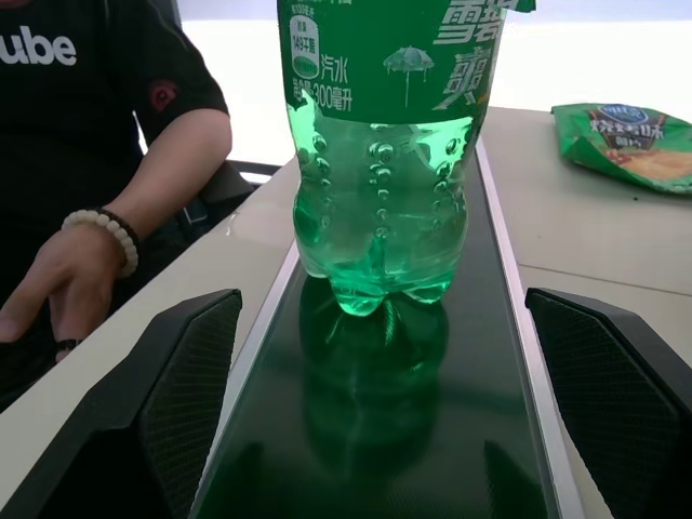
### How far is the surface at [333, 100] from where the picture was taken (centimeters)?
around 11.4 cm

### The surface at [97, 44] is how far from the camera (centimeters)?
around 55.7 cm

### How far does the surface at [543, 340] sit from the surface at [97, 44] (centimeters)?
around 66.4 cm

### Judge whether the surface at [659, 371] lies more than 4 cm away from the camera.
yes

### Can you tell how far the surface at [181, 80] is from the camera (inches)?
around 22.9 in

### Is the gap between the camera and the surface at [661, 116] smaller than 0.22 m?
no

